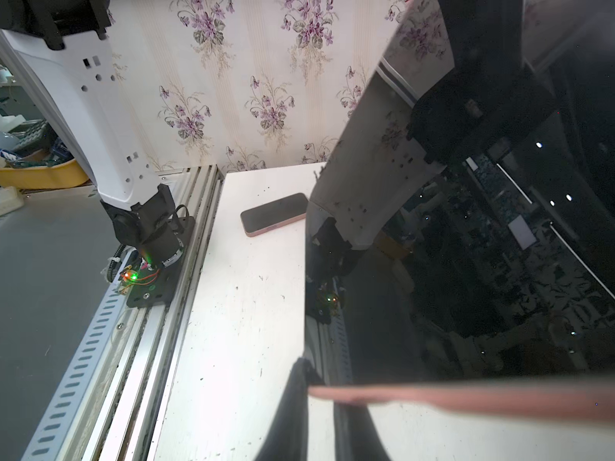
camera range to point (x=95, y=231) ... 579mm
point (x=168, y=395) z-depth ... 346mm
greater camera distance (point (x=72, y=27), point (x=204, y=219)) ... point (x=204, y=219)
point (x=237, y=276) distance from viewpoint ... 463mm
